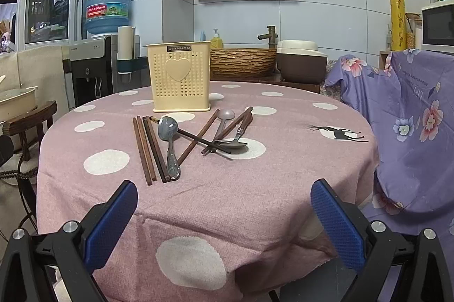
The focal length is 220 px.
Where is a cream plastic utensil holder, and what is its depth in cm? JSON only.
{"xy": [180, 76], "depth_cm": 45.8}
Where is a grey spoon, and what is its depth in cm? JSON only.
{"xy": [170, 139], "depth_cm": 32.2}
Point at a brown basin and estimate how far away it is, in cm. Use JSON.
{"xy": [242, 62], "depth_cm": 97.6}
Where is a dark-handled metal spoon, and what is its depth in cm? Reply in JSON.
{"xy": [234, 143], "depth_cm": 30.0}
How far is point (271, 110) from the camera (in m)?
0.485
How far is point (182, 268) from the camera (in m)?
0.157
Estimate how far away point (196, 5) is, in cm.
135.6
